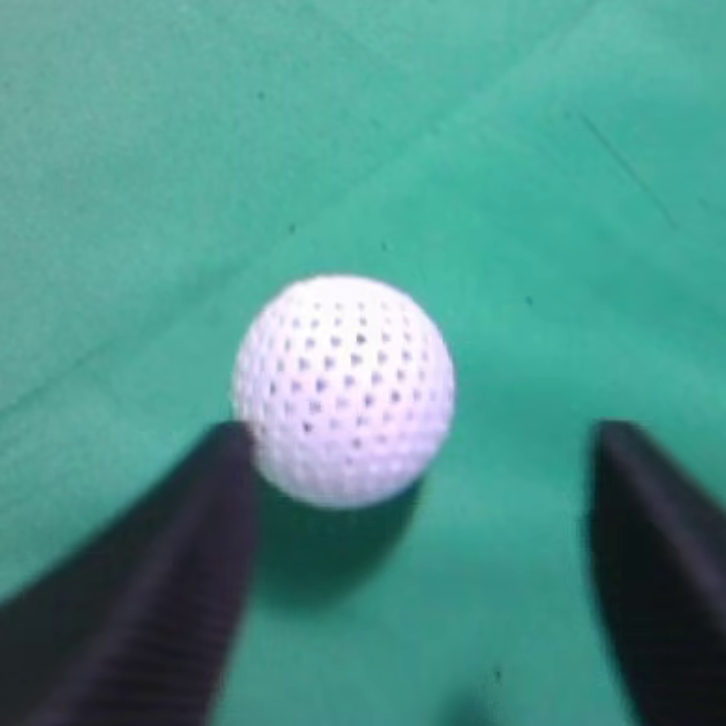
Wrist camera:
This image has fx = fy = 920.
Before the grasp: does the ball fit within a 3 inches grip aperture?
yes
What's the camera's distance to the ball, in inches? Number only.
6.1
